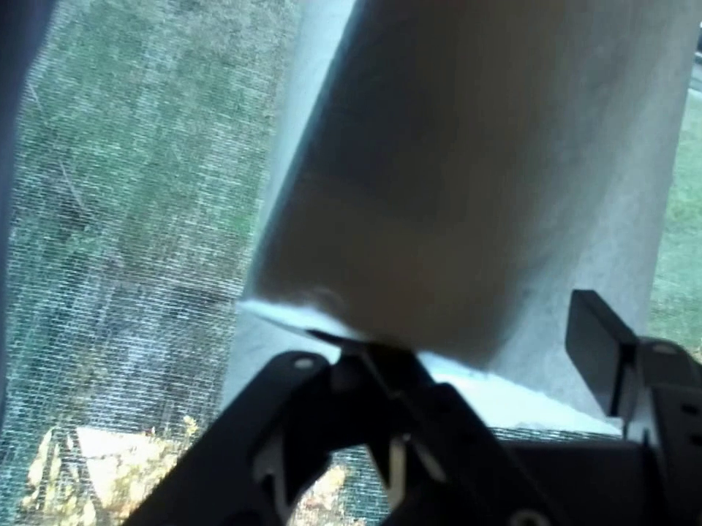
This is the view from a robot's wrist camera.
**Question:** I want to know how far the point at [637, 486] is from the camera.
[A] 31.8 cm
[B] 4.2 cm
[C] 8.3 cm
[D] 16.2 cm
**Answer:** C

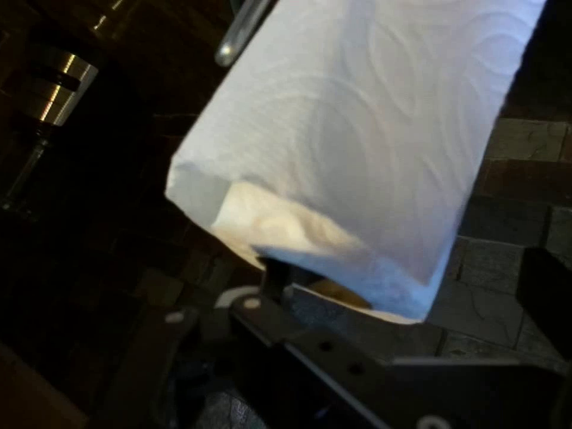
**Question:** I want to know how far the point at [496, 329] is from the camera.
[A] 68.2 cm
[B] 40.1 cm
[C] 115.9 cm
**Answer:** B

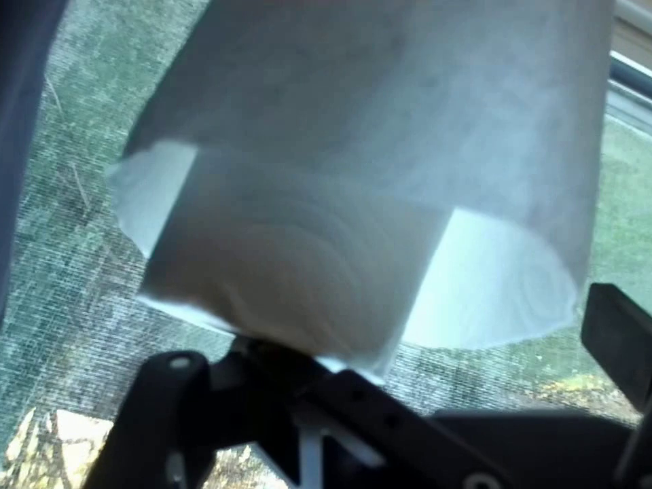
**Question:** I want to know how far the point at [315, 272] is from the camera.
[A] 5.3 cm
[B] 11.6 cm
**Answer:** B

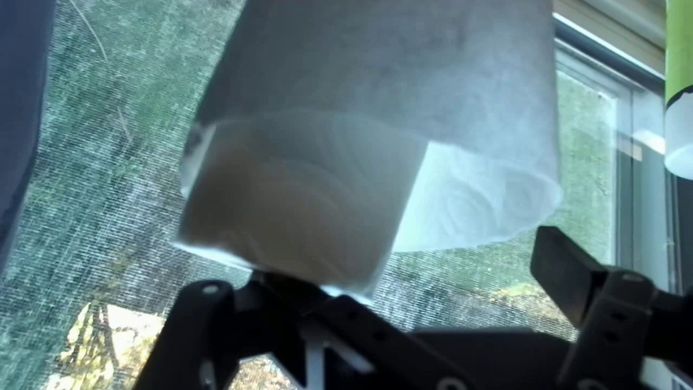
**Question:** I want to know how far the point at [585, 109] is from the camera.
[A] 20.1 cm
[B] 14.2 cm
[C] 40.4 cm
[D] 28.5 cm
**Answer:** C

